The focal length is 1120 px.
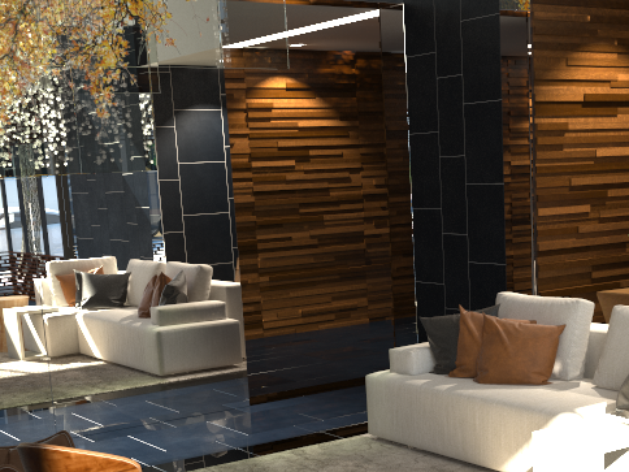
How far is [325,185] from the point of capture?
11762mm

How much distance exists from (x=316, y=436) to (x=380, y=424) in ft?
1.71

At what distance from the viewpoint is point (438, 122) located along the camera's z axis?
8.40 metres

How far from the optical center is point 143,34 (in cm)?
657

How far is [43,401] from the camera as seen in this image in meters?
7.21

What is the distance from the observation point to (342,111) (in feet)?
39.0

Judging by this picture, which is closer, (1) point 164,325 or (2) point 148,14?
(2) point 148,14

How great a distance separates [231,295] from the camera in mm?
7913

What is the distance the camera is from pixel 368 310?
39.7 feet

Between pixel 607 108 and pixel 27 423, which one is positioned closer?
pixel 27 423

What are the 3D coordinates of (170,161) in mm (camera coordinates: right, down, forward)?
(-935, -466, 7667)

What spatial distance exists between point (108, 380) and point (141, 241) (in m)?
0.94

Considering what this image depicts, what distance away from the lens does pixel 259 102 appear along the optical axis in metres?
11.4

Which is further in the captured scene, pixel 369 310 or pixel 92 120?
pixel 369 310

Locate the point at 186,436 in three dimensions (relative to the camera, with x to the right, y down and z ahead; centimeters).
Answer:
(-82, 128, 716)

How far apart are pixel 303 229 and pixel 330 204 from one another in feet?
1.37

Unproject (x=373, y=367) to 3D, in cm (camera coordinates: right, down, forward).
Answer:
(49, 109, 930)

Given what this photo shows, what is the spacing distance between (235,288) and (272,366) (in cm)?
190

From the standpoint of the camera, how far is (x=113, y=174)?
7461mm

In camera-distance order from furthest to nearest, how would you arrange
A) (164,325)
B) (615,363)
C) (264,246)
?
(264,246) → (164,325) → (615,363)

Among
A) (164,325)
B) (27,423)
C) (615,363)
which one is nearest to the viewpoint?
(615,363)

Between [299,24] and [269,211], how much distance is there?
7.74ft

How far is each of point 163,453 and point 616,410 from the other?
2884 millimetres
